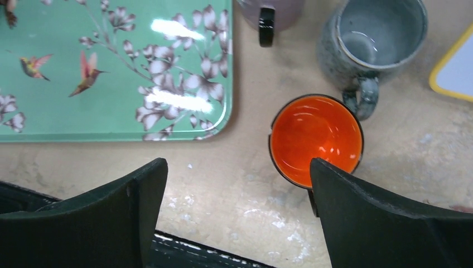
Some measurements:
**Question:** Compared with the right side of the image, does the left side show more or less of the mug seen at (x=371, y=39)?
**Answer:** less

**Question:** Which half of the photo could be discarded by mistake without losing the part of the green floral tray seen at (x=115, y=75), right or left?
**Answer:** right

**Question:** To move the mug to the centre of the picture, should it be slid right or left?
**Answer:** left

